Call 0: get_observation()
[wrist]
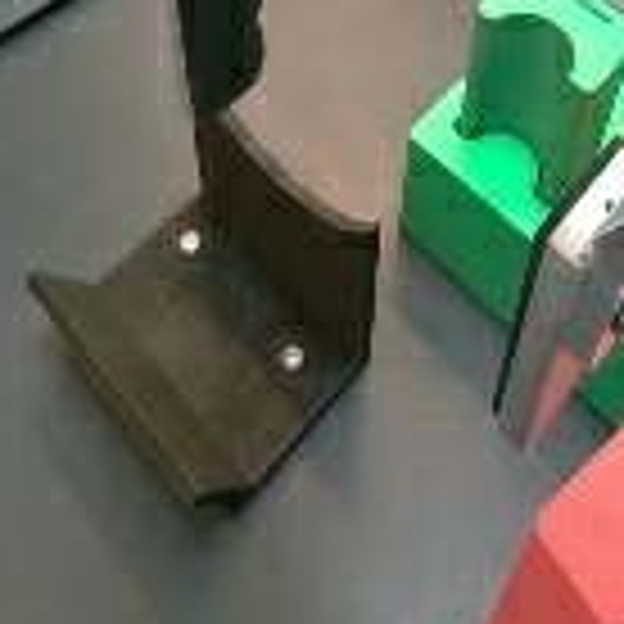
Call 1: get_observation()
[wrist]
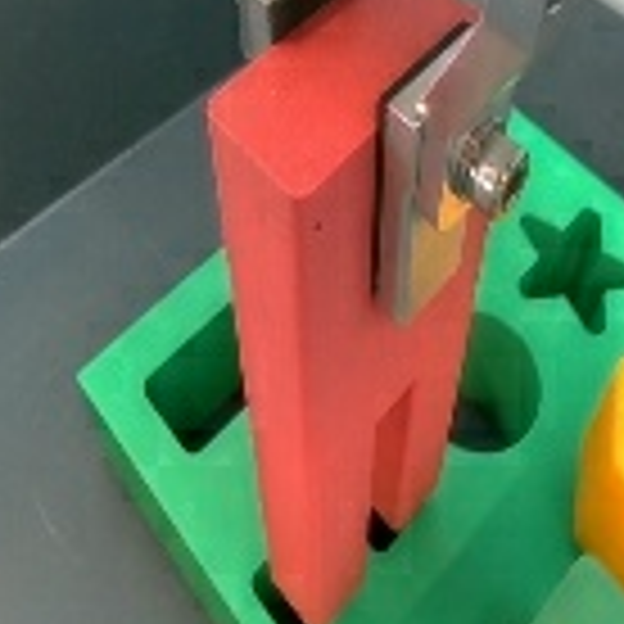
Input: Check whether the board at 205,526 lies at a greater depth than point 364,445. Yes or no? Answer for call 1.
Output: yes
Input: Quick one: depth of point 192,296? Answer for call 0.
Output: 14.0 in
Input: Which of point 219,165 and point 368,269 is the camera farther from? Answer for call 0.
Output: point 219,165
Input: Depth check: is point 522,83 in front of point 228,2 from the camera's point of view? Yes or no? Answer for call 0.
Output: no
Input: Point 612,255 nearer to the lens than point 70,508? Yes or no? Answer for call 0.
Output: yes
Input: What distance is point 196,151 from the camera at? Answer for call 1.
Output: 16.4 in
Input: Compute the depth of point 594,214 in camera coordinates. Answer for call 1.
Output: 12.9 in
